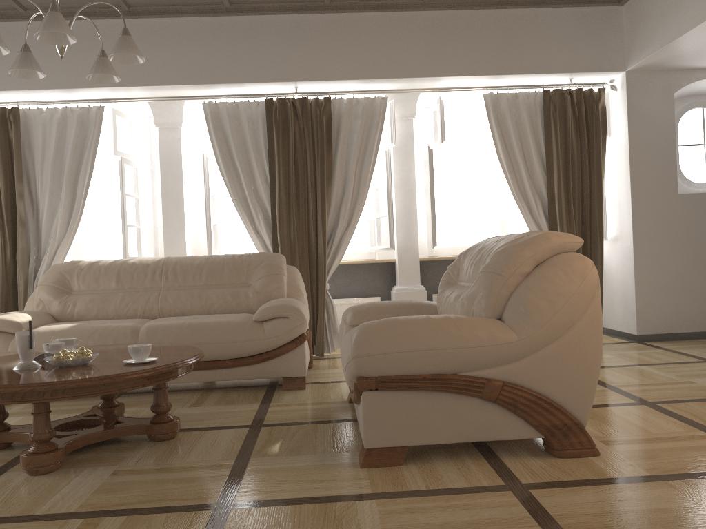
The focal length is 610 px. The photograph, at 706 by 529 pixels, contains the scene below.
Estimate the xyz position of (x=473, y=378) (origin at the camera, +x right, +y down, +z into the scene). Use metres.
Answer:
(0.47, 0.44, 2.35)

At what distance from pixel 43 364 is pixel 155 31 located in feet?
10.6

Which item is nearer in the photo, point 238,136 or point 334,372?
point 334,372

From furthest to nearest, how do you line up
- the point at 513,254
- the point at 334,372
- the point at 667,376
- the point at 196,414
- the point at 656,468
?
1. the point at 334,372
2. the point at 667,376
3. the point at 196,414
4. the point at 513,254
5. the point at 656,468

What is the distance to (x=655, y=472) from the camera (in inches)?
85.6

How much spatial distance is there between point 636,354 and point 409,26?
10.4 feet

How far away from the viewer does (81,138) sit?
16.9 feet

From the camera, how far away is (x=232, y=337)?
3.82m

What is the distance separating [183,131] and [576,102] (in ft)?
11.5

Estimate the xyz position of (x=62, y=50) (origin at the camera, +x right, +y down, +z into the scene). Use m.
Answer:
(-1.36, -1.01, 2.87)

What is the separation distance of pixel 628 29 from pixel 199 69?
357 cm

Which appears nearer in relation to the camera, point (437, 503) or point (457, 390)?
point (437, 503)

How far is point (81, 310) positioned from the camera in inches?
169

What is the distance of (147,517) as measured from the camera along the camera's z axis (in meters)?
1.99

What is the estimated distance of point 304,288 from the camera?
4638mm

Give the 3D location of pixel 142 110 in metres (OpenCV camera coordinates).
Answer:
(-1.98, -1.45, 5.74)

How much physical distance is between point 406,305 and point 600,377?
56.5 inches

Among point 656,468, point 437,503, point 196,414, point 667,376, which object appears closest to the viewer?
point 437,503

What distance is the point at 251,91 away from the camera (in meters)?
5.29

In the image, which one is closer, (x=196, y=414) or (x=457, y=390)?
(x=457, y=390)

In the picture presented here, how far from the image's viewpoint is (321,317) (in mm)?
5115

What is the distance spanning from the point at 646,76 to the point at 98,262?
4.69m

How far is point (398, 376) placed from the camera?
7.68ft
